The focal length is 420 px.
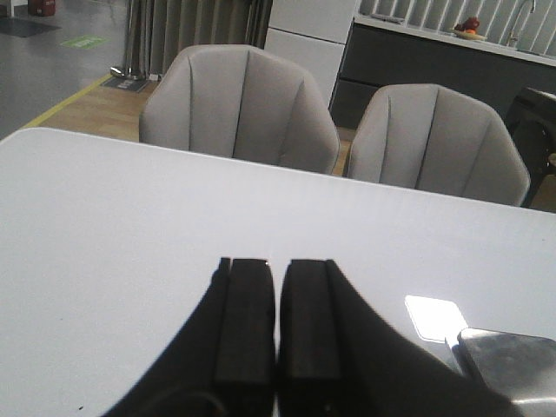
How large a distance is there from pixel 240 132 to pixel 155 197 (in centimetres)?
49.5

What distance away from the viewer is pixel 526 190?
109.2 cm

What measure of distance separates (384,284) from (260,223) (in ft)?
0.677

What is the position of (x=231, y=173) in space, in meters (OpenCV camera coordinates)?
(-0.089, -0.030, 0.808)

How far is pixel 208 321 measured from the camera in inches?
3.39

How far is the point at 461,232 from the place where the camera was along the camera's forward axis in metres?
0.779

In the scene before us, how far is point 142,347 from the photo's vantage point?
0.422 metres

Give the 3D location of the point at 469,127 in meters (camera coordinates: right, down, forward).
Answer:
(0.518, -0.168, 1.163)

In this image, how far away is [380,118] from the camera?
1.123 meters

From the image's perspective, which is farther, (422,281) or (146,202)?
(146,202)

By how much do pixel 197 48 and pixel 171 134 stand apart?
0.770ft

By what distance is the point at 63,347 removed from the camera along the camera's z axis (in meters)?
0.405

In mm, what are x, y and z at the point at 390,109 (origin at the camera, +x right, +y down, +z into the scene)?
(300, -212, 1144)

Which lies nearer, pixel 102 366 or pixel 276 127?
pixel 102 366

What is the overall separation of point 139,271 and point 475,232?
1.962 feet

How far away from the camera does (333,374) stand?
78 mm

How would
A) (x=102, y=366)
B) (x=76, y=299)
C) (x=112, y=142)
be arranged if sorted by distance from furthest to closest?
(x=112, y=142), (x=76, y=299), (x=102, y=366)

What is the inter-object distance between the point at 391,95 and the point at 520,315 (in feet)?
2.331

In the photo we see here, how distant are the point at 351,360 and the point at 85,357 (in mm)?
398

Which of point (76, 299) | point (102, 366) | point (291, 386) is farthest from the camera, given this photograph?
point (76, 299)

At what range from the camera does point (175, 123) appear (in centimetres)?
101.9

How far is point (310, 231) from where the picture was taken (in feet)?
2.218

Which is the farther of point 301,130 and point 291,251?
point 301,130
